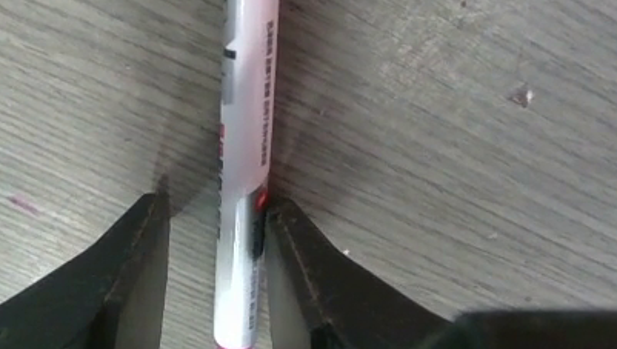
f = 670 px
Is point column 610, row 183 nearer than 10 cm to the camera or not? No.
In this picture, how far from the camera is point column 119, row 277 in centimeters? 9.2
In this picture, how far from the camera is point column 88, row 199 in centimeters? 14.8
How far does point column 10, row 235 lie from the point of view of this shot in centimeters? 15.4
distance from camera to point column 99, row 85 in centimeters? 13.2
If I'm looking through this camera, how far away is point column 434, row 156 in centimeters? 14.4
